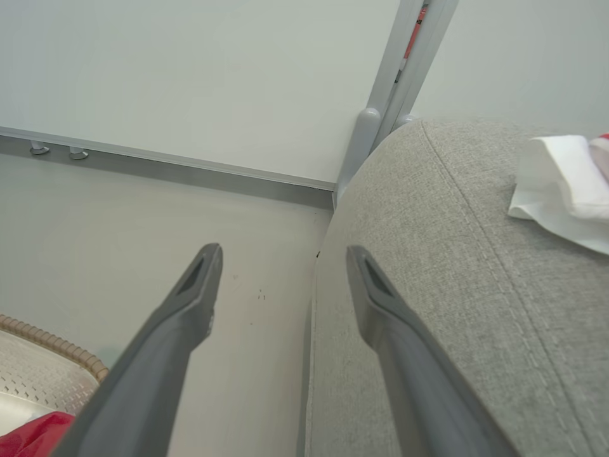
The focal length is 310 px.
**Less than 0.35 m between the lens and the spot at x=452, y=305? (Y/N)**
Y

**In the actual world, the spot at x=452, y=305 is how far from the spot at x=538, y=289? Round it.**
0.03 m

**Depth estimate for the spot at x=44, y=363, please. Round it.**
0.25 m

**For my depth test, please say which of the spot at x=137, y=98 and the spot at x=403, y=158 is the farther object.**
the spot at x=137, y=98

**What's the range from the camera to the spot at x=249, y=272? Round it.**
0.52 m

**between the spot at x=538, y=289 and the spot at x=91, y=78 which is further from camera**
the spot at x=91, y=78

